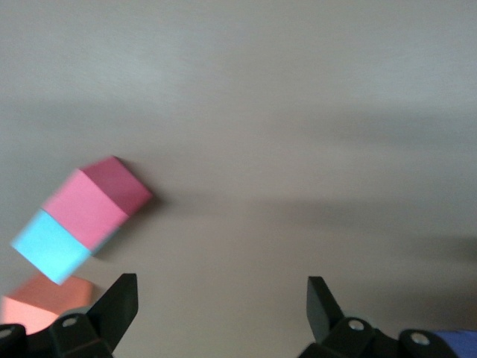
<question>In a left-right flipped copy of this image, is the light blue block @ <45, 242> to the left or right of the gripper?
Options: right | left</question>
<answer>right</answer>
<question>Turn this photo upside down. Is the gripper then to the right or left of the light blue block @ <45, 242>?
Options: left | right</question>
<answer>left</answer>
